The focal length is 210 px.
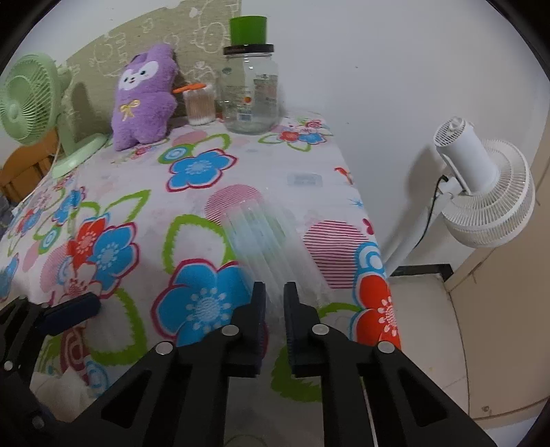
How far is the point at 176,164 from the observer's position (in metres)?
0.238

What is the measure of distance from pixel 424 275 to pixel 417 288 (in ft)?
0.350

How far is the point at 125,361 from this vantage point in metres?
0.094

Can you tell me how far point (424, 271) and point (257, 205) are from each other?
44.06 inches

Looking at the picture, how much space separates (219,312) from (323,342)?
0.075 metres

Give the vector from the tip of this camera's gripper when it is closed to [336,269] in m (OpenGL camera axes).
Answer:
(0.044, 0.012, -0.016)

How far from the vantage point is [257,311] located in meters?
0.094

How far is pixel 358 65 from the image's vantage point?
29.3 centimetres

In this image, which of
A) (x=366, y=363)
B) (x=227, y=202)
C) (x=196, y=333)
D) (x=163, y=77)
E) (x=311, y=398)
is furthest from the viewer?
(x=163, y=77)

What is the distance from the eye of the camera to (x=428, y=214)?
0.390m

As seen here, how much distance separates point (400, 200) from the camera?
55.2 centimetres

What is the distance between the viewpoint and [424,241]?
731 mm

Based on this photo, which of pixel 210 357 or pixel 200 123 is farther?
pixel 200 123

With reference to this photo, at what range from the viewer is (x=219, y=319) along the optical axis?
0.120 m

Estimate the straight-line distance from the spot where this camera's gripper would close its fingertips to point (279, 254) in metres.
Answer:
0.033

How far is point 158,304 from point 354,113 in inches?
18.68

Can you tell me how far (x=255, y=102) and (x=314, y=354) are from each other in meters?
0.295

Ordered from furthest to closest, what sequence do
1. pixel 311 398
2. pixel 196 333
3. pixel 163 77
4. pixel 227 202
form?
pixel 163 77 > pixel 227 202 > pixel 196 333 > pixel 311 398

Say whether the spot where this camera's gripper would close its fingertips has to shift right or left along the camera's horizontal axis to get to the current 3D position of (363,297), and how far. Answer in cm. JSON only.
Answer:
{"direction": "right", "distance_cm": 6.0}

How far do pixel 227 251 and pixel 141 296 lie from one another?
7.3 centimetres

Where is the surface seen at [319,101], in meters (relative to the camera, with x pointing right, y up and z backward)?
(0.095, 0.276, -0.367)

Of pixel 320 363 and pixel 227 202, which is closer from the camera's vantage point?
pixel 320 363

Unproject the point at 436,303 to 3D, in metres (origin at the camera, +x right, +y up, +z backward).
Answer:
(0.862, -0.356, -0.828)

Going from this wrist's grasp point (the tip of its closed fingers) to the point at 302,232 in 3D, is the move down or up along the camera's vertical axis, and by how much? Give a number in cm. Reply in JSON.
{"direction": "up", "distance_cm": 3.9}

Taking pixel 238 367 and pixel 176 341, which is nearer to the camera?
pixel 238 367

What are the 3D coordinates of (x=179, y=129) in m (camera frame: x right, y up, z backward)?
(-0.172, 0.195, -0.326)

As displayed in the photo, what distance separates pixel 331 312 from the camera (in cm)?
12.4
